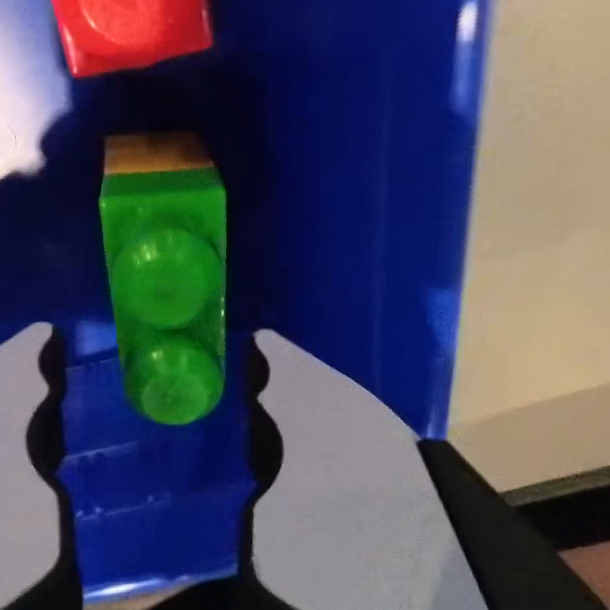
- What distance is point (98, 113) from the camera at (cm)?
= 18.5
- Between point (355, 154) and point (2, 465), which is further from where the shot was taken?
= point (355, 154)
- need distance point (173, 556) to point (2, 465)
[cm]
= 9.8
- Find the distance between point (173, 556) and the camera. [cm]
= 16.1
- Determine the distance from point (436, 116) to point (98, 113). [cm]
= 11.4
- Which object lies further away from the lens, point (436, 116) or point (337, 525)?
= point (436, 116)
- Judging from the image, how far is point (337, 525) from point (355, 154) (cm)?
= 9.5
